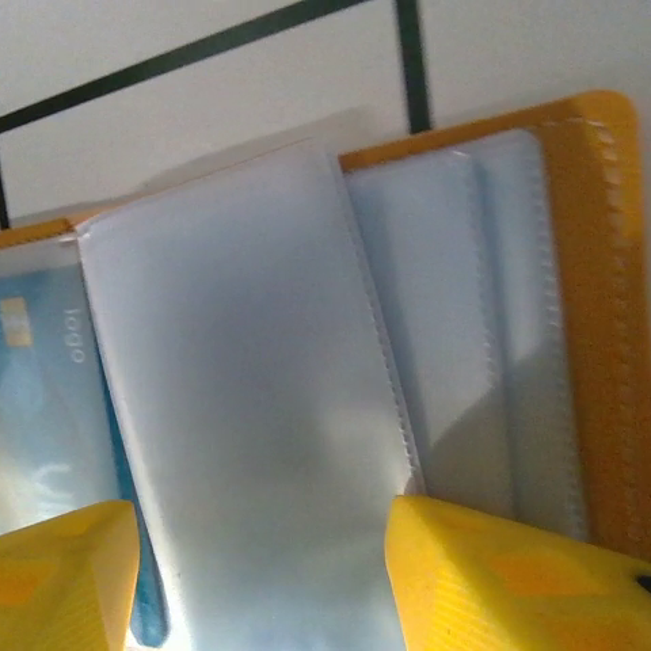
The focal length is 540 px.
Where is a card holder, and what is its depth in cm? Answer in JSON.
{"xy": [418, 206], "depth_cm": 8.3}
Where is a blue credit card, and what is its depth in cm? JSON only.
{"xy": [38, 434], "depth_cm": 12.3}
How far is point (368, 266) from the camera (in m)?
0.087
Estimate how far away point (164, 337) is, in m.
0.102
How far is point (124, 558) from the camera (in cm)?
8.6
